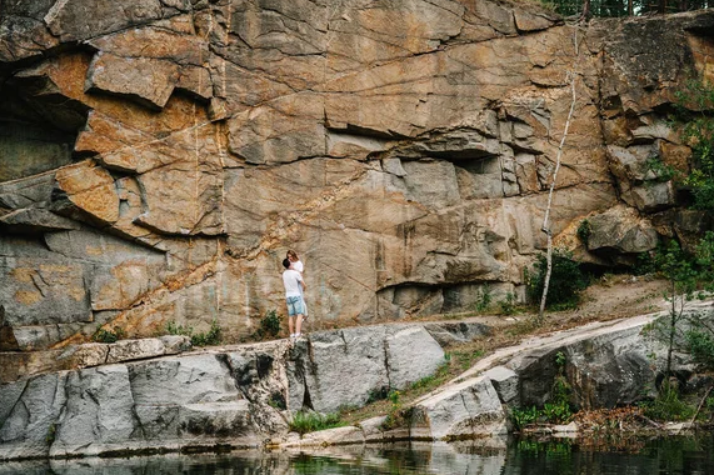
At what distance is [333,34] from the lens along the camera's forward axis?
27.4 meters

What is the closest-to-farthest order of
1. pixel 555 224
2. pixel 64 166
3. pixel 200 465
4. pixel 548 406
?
pixel 200 465, pixel 548 406, pixel 64 166, pixel 555 224

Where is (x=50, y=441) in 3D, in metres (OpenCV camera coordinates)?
(-6.55, 4.37, 19.84)

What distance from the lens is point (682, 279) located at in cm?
2048

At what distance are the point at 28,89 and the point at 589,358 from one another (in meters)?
15.9

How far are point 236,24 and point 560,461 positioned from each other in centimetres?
1628

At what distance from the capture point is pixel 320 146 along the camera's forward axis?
88.3 feet

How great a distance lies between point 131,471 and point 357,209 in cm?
1237

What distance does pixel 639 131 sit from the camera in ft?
95.7

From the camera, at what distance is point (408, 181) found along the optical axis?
27843 mm

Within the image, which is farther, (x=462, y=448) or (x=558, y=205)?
(x=558, y=205)

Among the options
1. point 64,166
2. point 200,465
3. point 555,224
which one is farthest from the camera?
point 555,224

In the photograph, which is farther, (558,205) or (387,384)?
(558,205)

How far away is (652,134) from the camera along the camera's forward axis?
95.1 feet

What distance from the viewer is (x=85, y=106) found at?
24.8m

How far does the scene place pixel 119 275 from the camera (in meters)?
24.7

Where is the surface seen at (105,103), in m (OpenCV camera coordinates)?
(-6.76, -3.62, 25.00)

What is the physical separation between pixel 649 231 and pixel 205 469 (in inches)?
681

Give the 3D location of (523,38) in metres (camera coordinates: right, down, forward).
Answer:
(5.28, -6.33, 29.45)

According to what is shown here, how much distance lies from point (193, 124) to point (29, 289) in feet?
20.7

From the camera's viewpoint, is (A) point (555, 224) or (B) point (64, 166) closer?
(B) point (64, 166)

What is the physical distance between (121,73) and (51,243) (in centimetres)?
487

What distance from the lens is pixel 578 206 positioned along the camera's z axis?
29236 mm
